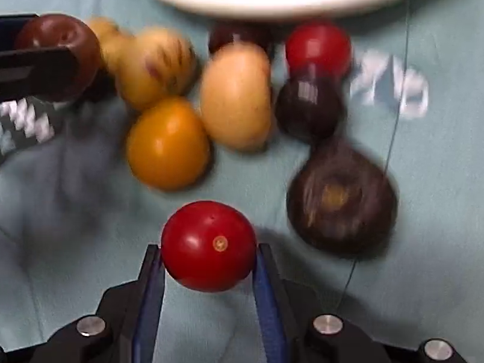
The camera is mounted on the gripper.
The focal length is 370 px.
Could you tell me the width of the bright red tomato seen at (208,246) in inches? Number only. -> 1.2
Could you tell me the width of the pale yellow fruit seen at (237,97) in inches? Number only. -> 1.2
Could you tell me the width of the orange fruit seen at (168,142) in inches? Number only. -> 1.5
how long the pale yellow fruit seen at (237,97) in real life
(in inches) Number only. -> 1.9
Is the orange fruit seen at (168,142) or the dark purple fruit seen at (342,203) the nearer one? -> dark purple fruit
